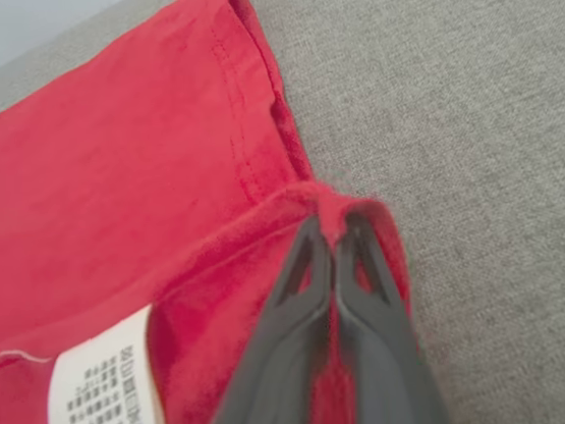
Say the depth of the spot at pixel x=510, y=34. Report lengths in m. A rough figure will do. 0.15
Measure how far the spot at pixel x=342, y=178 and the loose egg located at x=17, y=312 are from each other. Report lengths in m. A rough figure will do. can't see any loose egg
What's the depth to the spot at pixel x=44, y=272, in m? A rough figure will do. 0.18
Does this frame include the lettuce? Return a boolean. false
Give a pixel on the garment, and its distance along the optical axis in m. x=4, y=239, 0.20 metres
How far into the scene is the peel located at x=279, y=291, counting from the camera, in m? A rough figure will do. not visible
